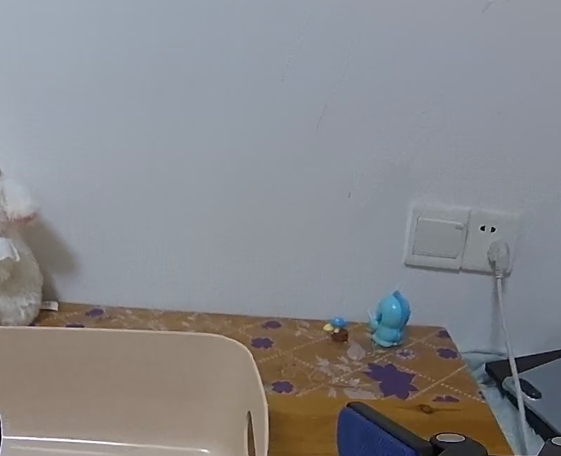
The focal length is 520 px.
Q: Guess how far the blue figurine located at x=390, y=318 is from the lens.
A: around 68 centimetres
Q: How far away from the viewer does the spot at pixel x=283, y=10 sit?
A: around 65 centimetres
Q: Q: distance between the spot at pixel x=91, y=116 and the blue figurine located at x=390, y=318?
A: around 48 centimetres
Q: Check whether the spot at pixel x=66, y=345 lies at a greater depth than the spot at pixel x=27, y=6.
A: no
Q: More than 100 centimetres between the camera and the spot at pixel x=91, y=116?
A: no
